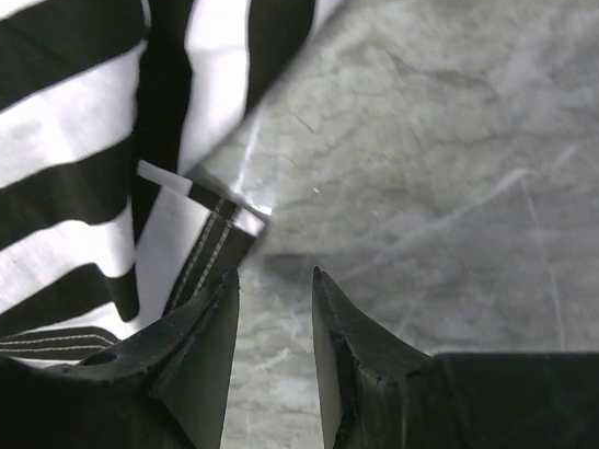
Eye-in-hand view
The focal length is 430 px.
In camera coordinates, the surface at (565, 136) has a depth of 13 cm.
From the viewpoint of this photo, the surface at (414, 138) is 14 cm away.
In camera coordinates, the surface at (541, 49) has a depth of 12 cm.
